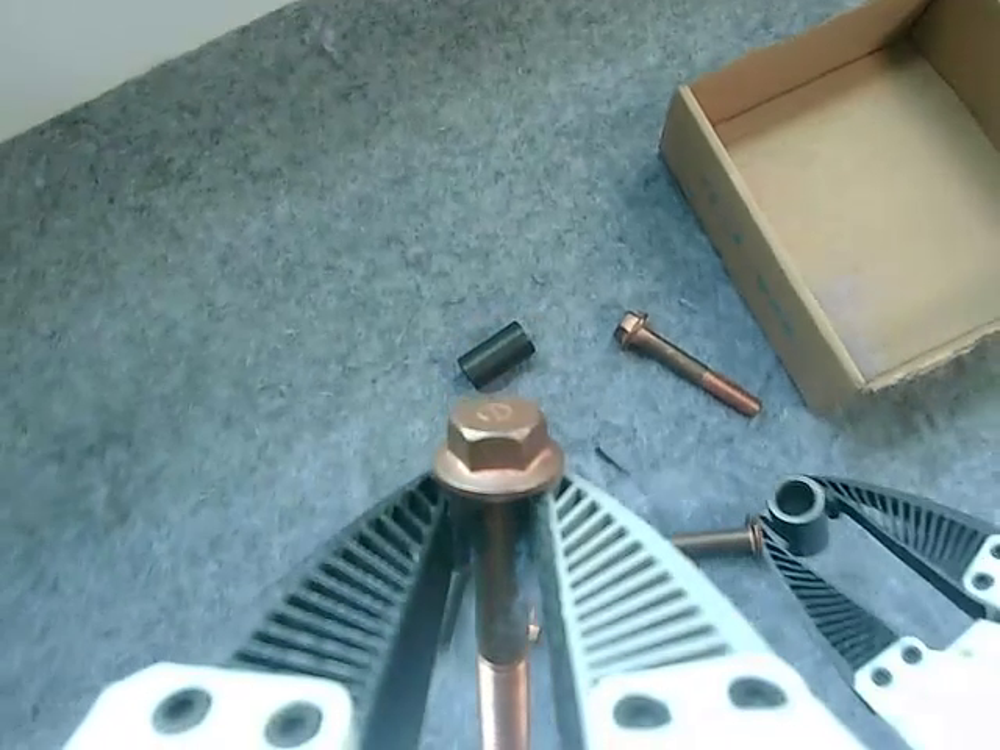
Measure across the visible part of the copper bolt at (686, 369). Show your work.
Actual size: about 7.3 cm
Edge pixels: (621, 320), (748, 416)
Size in pixels = sqrt((748 - 621)^2 + (416 - 320)^2) = 159 px
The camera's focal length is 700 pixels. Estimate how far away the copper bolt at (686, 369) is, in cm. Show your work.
Depth = focal length * actual size / size in pixels = 700 * 7.3 / 159 = 32.1 cm
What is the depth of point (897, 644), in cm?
19.7
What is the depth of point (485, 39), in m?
0.386
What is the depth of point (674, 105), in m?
0.319
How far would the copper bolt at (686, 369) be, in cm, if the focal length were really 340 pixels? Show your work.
Depth = focal length * actual size / size in pixels = 340 * 7.3 / 159 = 15.6 cm
